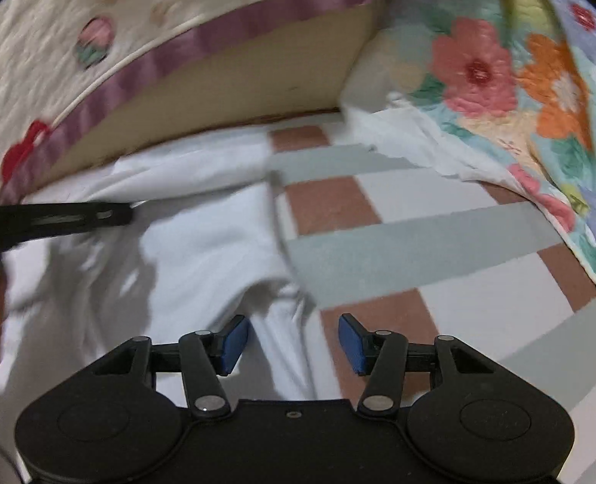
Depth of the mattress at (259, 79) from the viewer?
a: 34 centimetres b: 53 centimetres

a

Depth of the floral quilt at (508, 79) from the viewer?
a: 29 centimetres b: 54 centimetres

a

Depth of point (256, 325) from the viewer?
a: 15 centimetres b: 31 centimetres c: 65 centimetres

a

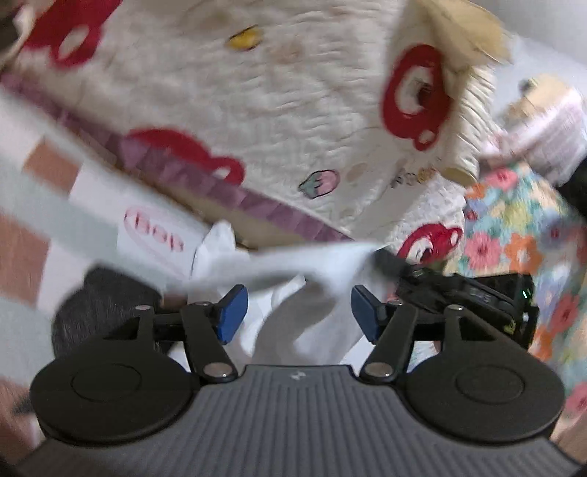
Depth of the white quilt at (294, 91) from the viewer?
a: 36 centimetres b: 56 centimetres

a

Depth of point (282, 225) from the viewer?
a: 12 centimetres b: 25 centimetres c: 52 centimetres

c

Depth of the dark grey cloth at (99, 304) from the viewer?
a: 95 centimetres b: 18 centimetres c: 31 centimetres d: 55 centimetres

b

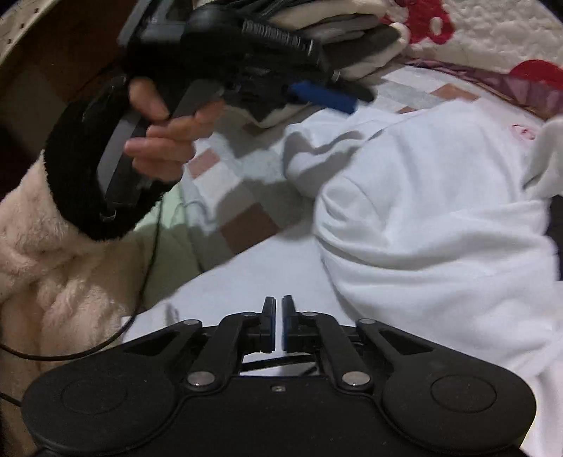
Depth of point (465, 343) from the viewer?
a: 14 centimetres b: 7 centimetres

a

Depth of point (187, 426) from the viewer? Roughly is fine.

4 centimetres.

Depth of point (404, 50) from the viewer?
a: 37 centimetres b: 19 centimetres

a

